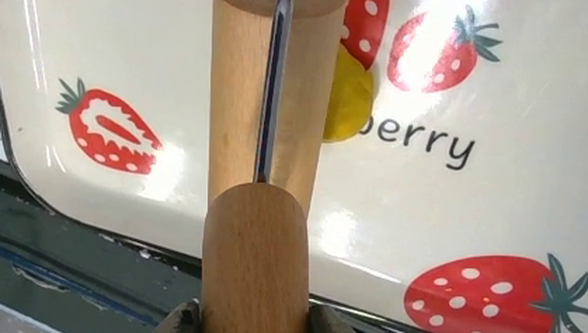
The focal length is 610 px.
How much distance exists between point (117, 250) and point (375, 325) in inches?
6.46

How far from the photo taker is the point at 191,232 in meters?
0.340

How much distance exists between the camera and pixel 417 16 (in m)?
0.241

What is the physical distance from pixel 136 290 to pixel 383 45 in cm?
23.1

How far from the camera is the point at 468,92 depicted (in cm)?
25.1

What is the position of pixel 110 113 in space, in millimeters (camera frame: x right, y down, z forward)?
(-94, -27, 309)

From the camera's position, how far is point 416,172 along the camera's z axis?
0.911 ft

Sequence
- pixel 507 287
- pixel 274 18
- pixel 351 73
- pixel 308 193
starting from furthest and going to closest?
pixel 507 287, pixel 351 73, pixel 308 193, pixel 274 18

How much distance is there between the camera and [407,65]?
25.2 centimetres

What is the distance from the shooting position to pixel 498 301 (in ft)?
0.990

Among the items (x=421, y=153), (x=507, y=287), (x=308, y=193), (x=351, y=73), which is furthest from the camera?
(x=507, y=287)

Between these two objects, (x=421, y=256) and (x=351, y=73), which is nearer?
(x=351, y=73)

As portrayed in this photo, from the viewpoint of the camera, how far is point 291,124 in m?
0.198

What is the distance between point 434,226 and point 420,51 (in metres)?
0.086

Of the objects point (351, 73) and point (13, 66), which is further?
point (13, 66)

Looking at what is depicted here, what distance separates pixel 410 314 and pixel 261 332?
0.207 meters

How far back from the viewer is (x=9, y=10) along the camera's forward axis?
29.0 cm

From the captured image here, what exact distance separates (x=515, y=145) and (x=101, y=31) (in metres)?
0.190

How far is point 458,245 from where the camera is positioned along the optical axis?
29.1 cm

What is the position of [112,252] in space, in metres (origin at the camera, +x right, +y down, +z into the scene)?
(-0.114, 0.054, 0.371)

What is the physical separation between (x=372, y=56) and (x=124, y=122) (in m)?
0.132

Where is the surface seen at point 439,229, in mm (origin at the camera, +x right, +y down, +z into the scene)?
(69, 30, 289)

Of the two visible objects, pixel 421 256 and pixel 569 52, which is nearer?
pixel 569 52
